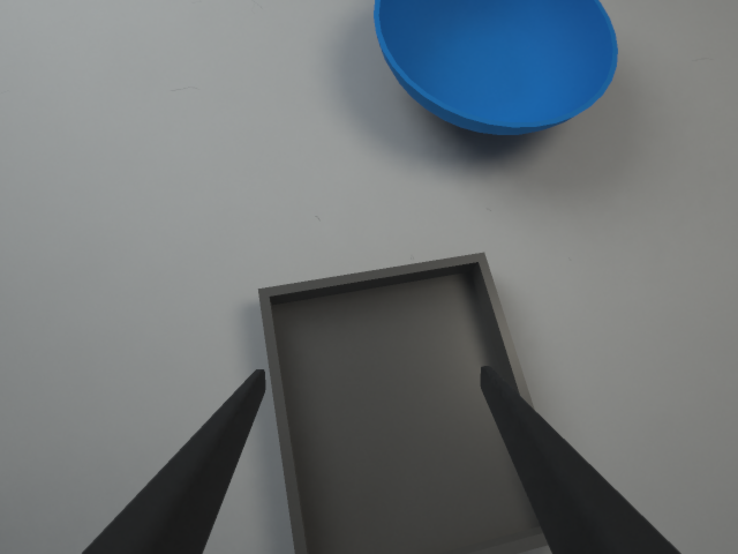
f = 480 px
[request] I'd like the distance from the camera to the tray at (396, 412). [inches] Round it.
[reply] About 9in
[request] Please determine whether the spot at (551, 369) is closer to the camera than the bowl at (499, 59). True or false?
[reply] True
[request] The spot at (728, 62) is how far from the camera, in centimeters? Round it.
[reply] About 33cm
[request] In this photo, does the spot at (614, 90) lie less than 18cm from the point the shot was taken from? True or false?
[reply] False
